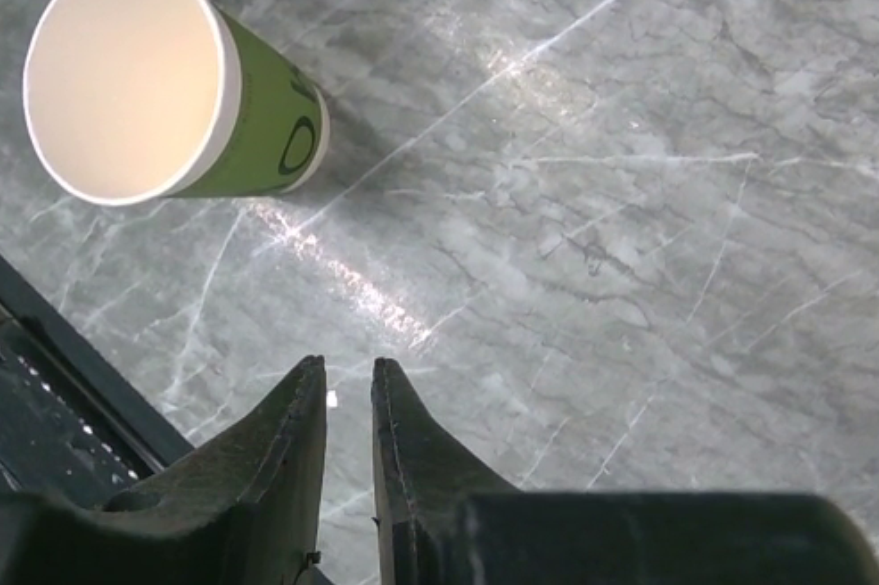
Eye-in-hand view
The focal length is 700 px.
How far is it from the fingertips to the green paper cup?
About 18.8 centimetres.
